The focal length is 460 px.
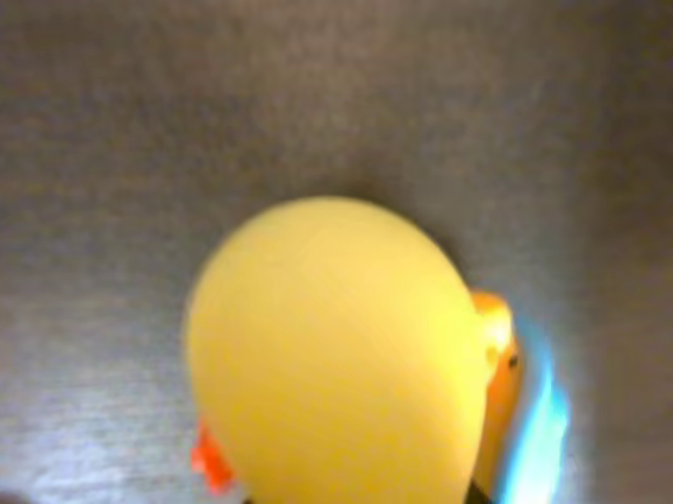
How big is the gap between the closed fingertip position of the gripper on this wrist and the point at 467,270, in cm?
5.1

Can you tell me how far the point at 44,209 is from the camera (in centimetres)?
12.2

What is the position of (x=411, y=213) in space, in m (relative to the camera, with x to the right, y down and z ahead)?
(0.020, -0.010, 0.122)

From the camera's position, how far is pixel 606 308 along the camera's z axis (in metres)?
0.13

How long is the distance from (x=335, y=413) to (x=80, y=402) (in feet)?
0.31

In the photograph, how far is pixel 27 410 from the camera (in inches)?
5.24

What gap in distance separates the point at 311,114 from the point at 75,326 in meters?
0.09

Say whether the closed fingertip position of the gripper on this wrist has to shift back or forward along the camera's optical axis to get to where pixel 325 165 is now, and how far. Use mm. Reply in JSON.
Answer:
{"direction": "forward", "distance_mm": 25}

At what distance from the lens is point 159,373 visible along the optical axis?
13.1 cm

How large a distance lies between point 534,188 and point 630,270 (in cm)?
3.9

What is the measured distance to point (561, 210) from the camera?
0.400 feet

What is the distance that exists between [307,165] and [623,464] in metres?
0.14

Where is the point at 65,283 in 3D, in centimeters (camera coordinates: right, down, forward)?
(-7.2, 0.8, 12.6)

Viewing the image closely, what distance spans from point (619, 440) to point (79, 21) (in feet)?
0.62

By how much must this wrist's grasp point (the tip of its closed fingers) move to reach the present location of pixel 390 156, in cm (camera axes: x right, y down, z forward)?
(0.8, -5.9, 2.4)

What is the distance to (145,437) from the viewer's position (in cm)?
13.4

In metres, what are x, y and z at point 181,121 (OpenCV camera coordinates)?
(-0.039, -0.033, 0.117)

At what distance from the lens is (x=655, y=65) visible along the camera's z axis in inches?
4.49

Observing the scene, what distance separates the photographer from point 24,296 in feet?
0.41

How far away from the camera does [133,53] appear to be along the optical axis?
0.374 ft

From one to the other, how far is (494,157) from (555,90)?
0.078 feet

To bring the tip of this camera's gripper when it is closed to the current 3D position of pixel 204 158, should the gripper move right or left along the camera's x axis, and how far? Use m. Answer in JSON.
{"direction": "left", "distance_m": 0.040}
